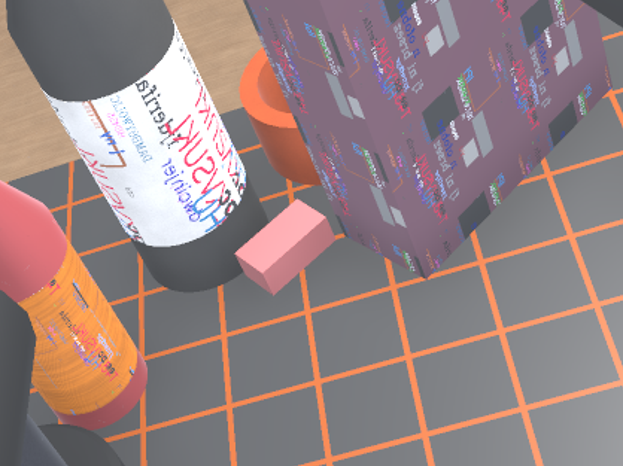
What distance separates the box at (425,21) from the camera? I need it in cm. Roughly is fine. Don't use digits.

sixty-two centimetres

What distance separates the bottle at (43,282) from the camera? I need it in cm. Roughly is fine. Don't use digits.

sixty-three centimetres

What distance separates point (2,355) from the camera? I need it in cm. Roughly is fine. Don't use digits.

fifty-six centimetres

What distance separates the block at (285,246) from the camera? I need it in cm. Roughly is fine. Don't use digits.

seventy-two centimetres

What distance separates point (388,107) from the camera? I need it in cm. Roughly is fine. Don't use digits.

sixty-two centimetres

What distance separates point (301,203) from the camera? I need it in cm. Roughly is fine. Don't use digits.

seventy-four centimetres

Would you say point (511,72) lies more than 30 centimetres from where the camera is?

yep

Quick one: depth of point (350,353)? I need it in cm. Roughly is fine. Don't use digits.

sixty-eight centimetres

